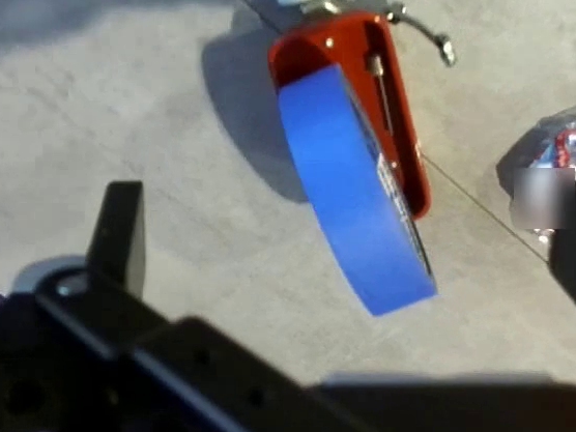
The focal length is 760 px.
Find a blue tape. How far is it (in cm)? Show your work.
Pixel: (354, 196)
Opposite edges: (301, 78), (404, 306)
Span in the image = sqrt((404 - 301)^2 + (306 - 78)^2) = 250 px
True span ≈ 8.9 cm
Depth = focal length * true span / span in the image = 760 * 8.9 / 250 = 27.1 cm
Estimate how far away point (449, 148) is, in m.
0.36
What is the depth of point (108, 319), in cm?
10.6
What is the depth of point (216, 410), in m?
0.08
